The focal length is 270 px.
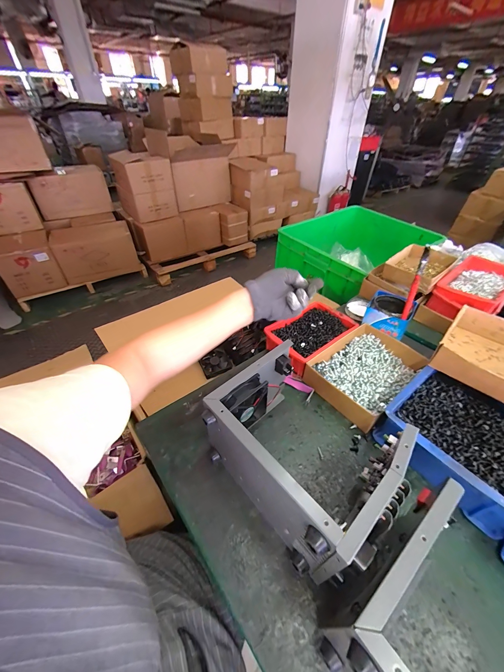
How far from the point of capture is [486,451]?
0.41 meters

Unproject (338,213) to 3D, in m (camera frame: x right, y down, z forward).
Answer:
(0.431, -0.609, 1.323)

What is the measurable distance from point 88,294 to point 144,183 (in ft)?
3.11

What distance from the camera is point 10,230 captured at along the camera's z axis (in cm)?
182.3

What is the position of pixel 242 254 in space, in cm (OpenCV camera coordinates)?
(-9.6, -78.4, 255.0)

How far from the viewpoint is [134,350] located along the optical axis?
0.37m

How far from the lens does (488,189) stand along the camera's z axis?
2.04 meters

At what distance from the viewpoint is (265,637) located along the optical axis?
11.80 inches

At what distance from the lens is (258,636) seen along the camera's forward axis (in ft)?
0.99

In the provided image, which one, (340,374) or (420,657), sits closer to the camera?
(420,657)

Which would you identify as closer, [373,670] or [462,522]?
[373,670]

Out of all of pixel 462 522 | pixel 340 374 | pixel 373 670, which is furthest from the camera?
pixel 340 374

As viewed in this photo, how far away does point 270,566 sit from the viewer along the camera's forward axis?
1.134 ft

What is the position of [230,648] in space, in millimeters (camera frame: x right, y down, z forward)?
(-30, 424, 359)

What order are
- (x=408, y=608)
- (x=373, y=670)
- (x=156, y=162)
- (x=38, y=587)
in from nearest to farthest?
(x=38, y=587)
(x=373, y=670)
(x=408, y=608)
(x=156, y=162)

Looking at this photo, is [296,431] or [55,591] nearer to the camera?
[55,591]

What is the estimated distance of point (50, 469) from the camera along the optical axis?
0.685ft

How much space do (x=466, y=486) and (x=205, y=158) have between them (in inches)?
104.68

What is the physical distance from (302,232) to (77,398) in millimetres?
1187

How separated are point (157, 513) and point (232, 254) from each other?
7.421 ft

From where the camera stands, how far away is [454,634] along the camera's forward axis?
30.4 centimetres

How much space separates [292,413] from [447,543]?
10.86 inches

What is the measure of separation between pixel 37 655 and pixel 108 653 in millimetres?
61
